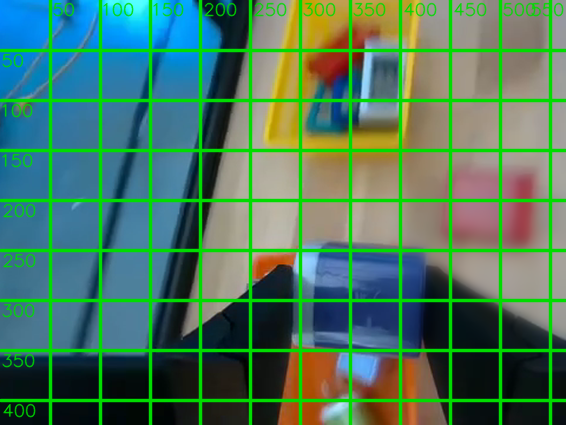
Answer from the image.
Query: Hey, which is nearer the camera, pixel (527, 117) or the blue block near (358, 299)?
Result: the blue block near (358, 299)
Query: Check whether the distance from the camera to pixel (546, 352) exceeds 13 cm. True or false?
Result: false
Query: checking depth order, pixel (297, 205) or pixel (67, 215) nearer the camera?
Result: pixel (297, 205)
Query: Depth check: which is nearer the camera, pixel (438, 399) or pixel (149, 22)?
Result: pixel (438, 399)
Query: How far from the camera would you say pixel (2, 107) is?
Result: approx. 256.7 cm
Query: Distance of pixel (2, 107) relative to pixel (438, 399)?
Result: approx. 308.0 cm
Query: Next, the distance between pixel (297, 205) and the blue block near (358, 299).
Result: approx. 24.6 cm
